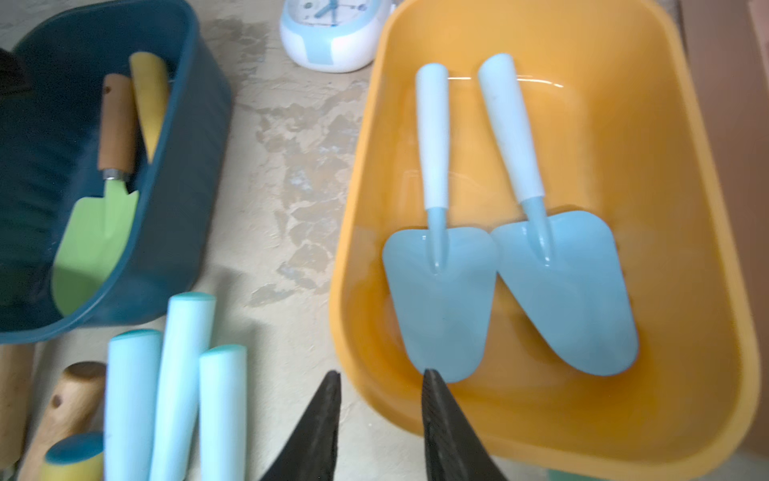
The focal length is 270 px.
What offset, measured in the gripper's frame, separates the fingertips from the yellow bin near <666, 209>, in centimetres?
About 14.4 cm right, 3.9 cm up and 6.7 cm forward.
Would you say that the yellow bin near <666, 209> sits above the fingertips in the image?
Yes.
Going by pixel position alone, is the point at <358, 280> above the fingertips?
Yes.
